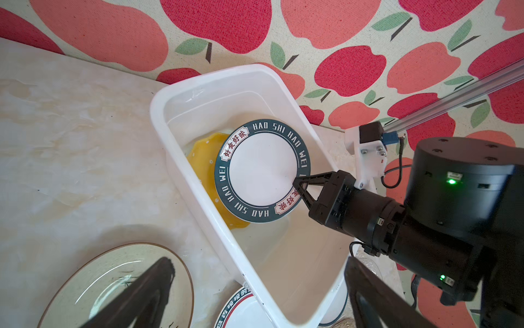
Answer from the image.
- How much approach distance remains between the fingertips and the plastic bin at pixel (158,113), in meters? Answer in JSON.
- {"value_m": 0.151}
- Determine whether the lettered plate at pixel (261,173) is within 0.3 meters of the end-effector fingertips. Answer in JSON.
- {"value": true}
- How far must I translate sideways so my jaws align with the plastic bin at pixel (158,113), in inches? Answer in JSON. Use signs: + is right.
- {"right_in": -4.4}
